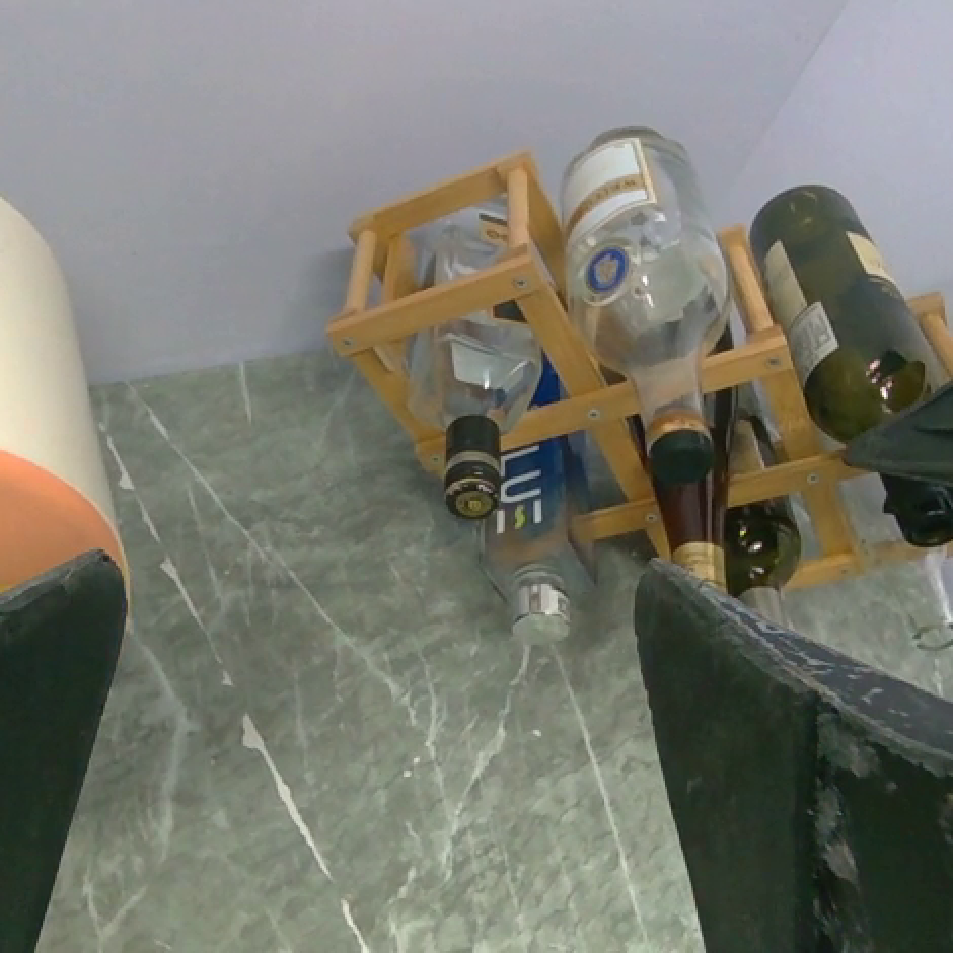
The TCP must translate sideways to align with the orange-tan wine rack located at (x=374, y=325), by 0.7 inches left.
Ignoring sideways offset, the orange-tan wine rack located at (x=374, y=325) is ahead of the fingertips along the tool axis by 11.5 inches.
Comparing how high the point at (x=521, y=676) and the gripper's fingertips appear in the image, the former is lower.
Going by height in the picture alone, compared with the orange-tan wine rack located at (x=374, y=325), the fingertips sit lower.
